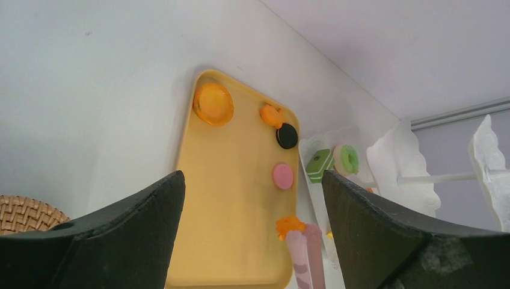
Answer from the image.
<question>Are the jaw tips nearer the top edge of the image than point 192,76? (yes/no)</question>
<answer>No.</answer>
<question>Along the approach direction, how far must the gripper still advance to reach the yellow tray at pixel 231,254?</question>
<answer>31 millimetres.</answer>
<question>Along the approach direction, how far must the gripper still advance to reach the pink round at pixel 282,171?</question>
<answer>171 millimetres.</answer>
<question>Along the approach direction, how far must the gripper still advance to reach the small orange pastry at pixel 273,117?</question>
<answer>244 millimetres.</answer>
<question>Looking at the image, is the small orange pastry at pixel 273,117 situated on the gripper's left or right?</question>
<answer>Right.</answer>
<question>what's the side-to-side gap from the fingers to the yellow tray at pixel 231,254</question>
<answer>33 millimetres left.</answer>
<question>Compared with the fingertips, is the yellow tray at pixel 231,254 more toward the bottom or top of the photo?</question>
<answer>Bottom.</answer>
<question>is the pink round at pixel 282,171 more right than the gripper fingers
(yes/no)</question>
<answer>Yes.</answer>
